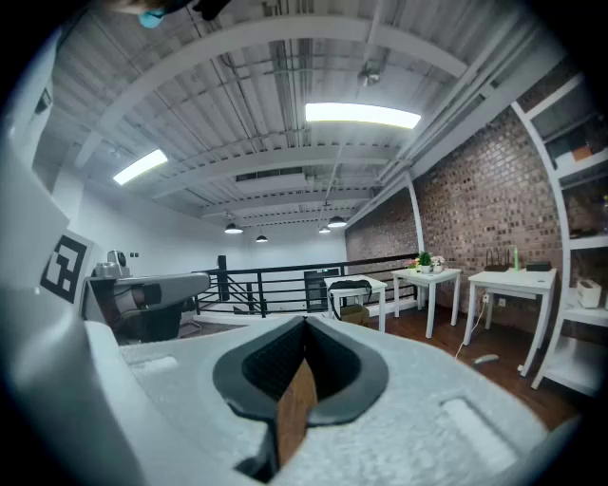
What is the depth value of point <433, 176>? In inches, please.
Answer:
70.5
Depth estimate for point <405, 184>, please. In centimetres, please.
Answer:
258.7
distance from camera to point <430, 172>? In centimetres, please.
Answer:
183.2
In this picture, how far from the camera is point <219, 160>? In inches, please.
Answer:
88.1
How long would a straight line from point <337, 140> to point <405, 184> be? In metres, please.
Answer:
1.709
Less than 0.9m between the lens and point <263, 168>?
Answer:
no
